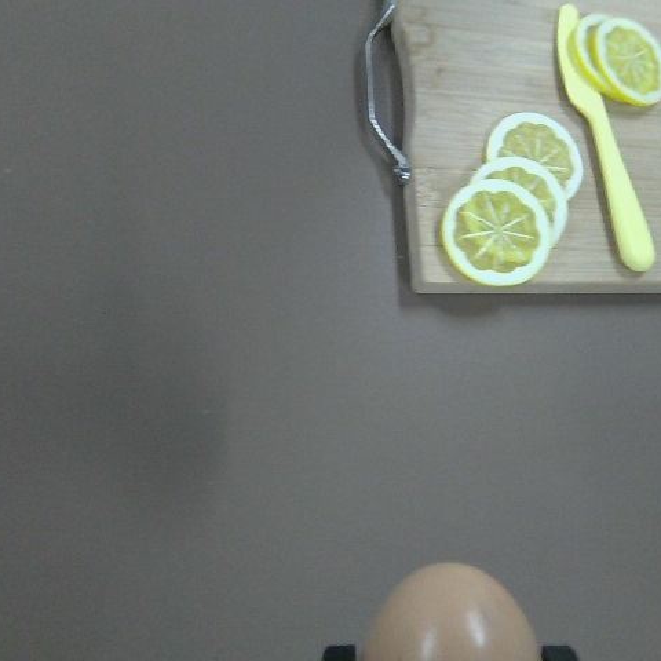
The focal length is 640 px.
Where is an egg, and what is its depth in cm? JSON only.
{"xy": [448, 612], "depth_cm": 15.0}
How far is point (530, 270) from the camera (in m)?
0.33
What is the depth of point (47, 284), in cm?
28.6
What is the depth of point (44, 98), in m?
0.31
